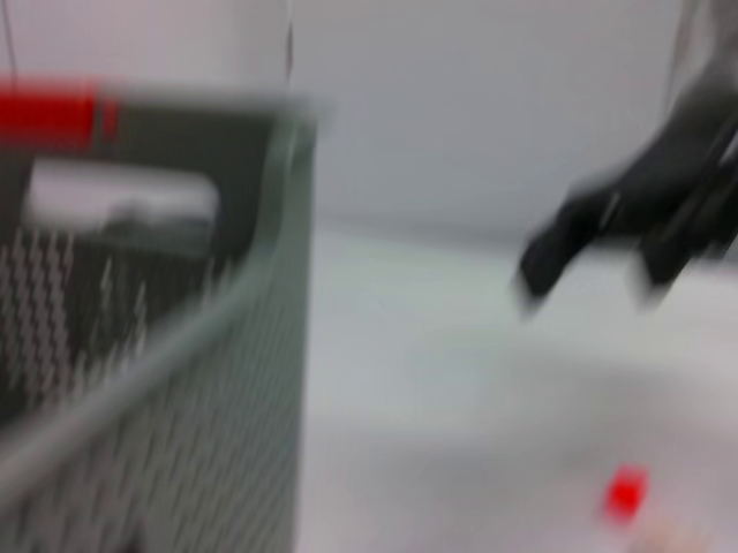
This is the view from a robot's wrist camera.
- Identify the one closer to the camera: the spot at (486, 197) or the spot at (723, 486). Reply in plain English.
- The spot at (723, 486) is closer to the camera.
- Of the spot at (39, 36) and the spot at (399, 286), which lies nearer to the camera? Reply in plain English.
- The spot at (39, 36) is nearer.
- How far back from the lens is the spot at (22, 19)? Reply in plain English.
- Depth: 43.0 cm.
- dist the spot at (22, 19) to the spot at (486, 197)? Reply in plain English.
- My estimate is 48.5 cm.
